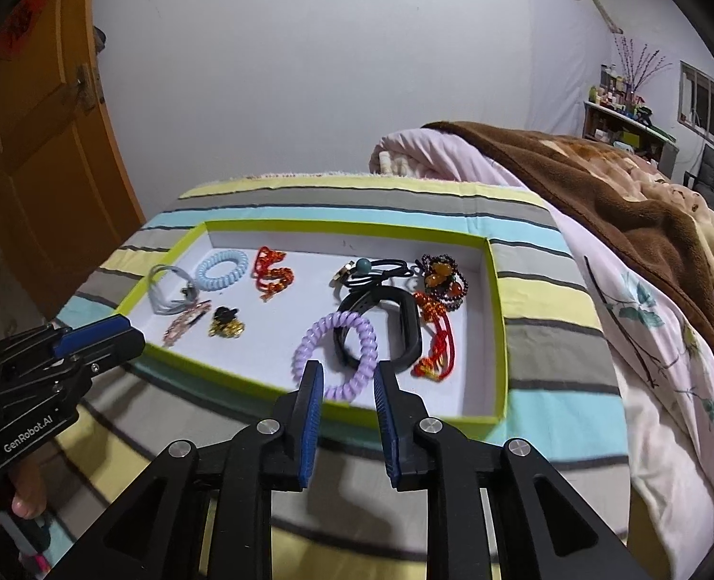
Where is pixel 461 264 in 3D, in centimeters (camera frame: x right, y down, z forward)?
(8.7, -2.1, 23.3)

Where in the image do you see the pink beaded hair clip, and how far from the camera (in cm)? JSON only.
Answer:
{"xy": [183, 323], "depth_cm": 21.2}

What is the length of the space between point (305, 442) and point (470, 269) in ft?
0.655

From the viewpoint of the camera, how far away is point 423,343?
18.6 centimetres

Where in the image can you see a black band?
(382,332)

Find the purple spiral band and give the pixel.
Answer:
[337, 353]

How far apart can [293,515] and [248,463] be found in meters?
0.087

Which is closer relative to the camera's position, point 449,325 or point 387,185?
point 449,325

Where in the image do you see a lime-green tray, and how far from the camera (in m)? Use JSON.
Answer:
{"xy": [500, 330], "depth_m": 0.153}

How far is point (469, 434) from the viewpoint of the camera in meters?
0.122

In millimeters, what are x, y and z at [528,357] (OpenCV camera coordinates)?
(114, 44, 166)

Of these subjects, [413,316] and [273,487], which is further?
[413,316]

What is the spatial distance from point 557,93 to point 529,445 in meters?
2.194

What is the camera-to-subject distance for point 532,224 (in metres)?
0.285

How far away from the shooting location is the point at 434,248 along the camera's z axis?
0.234 metres

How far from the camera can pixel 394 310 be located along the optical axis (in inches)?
8.17

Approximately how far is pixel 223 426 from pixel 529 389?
18.8cm

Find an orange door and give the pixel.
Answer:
(29, 134)

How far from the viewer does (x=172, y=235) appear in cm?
33.7

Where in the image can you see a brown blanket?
(611, 182)

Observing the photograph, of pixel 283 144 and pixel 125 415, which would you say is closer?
pixel 125 415

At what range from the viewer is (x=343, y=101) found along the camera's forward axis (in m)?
1.100

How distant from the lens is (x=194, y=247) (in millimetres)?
271
